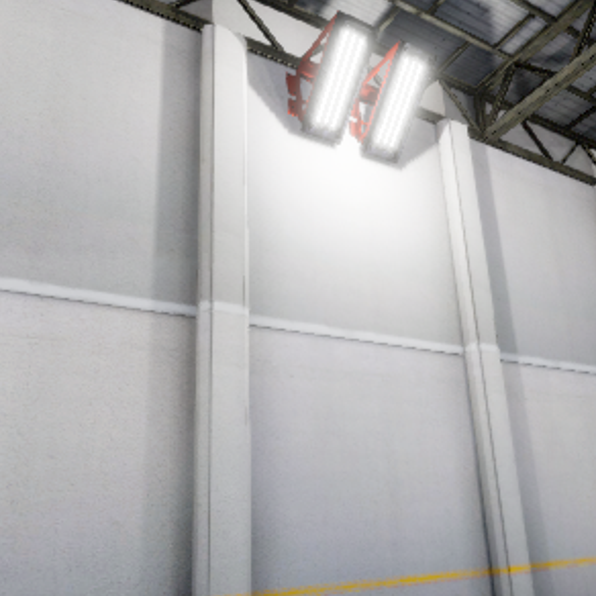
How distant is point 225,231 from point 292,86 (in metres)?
2.89

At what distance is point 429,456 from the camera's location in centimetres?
831

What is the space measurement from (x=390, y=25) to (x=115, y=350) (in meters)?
6.79

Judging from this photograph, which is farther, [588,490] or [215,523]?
[588,490]

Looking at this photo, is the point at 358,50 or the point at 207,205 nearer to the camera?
the point at 207,205

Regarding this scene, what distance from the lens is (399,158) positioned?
975 centimetres

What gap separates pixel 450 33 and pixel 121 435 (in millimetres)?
7997

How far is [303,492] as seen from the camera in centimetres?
732

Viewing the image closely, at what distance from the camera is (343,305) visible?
853 centimetres

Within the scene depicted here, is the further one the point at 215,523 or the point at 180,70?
the point at 180,70

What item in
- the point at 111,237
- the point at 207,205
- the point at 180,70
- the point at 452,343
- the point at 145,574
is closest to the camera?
the point at 145,574

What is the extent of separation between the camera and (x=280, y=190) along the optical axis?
8.70 meters

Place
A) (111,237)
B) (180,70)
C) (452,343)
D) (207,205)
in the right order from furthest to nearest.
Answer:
(452,343) > (180,70) > (207,205) > (111,237)

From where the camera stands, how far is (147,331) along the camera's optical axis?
7175 millimetres

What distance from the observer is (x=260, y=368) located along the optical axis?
25.0 ft

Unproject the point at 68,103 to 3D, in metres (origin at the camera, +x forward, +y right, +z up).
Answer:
(7.72, -2.47, 2.13)

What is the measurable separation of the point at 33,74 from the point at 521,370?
24.6ft

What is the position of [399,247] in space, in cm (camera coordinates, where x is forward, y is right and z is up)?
(937, 150, 71)

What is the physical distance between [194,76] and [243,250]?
2505 mm

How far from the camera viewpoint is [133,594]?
6.18 meters

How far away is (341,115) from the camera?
362 inches

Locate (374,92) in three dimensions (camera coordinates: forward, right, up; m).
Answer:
(10.02, 1.22, 3.10)

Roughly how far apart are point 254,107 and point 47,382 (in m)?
4.53
